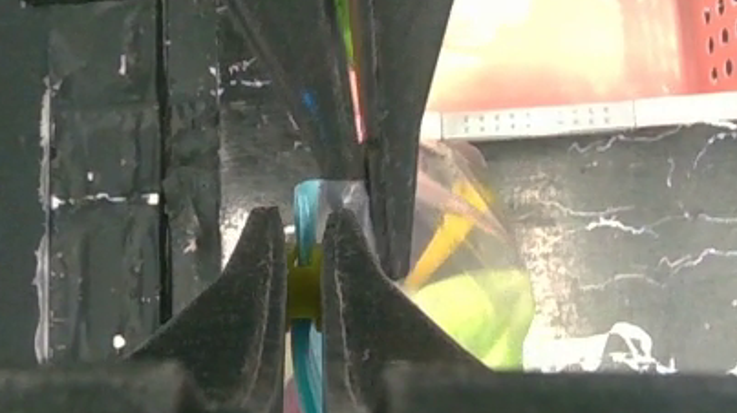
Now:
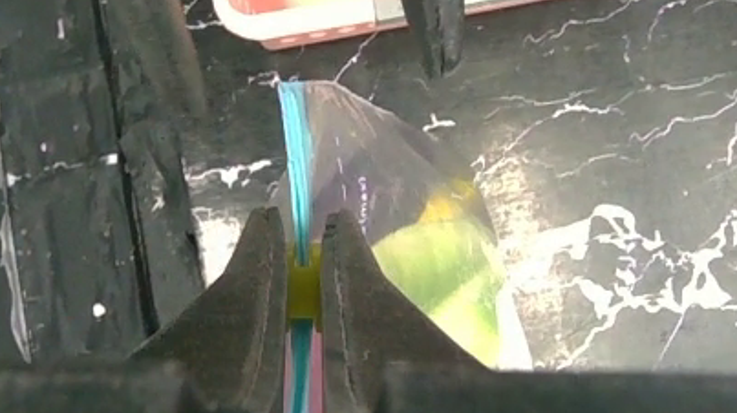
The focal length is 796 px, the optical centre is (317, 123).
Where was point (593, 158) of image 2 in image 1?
[619, 275]
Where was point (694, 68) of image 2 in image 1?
[735, 203]
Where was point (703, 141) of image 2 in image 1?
[733, 277]
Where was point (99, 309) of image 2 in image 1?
[119, 341]
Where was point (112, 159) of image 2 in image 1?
[153, 199]
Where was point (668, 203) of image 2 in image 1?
[687, 333]
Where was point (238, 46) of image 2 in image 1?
[289, 111]
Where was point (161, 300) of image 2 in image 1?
hidden
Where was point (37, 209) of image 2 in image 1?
[75, 235]
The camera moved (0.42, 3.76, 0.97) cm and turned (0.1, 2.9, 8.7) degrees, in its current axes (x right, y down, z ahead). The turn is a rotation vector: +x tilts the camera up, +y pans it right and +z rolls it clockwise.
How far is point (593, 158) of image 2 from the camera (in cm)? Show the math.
Match in image 1: (619, 275)
Lens distortion: small
Corrected for the turn = (619, 275) rotated by (-0.1, -2.9, -8.7) degrees = (593, 230)
Parallax in y = 230 - 158 = 72 px
Pixels from centre = 230 - 123 = 107 px
Depth = (focal length · move down - pixels from centre · move ahead) / parallax = (796 · 3.76 - 107 · 0.97) / 72 = (2992.96 - 103.79) / 72 = 2889.17 / 72 = 40.1 cm
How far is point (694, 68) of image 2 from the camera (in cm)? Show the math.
Match in image 1: (735, 203)
Lens distortion: small
Corrected for the turn = (735, 203) rotated by (-0.1, -2.9, -8.7) degrees = (692, 143)
Parallax in y = 143 - 68 = 75 px
Pixels from centre = 143 - 123 = 20 px
Depth = (focal length · move down - pixels from centre · move ahead) / parallax = (796 · 3.76 - 20 · 0.97) / 75 = (2992.96 - 19.4) / 75 = 2973.56 / 75 = 39.6 cm
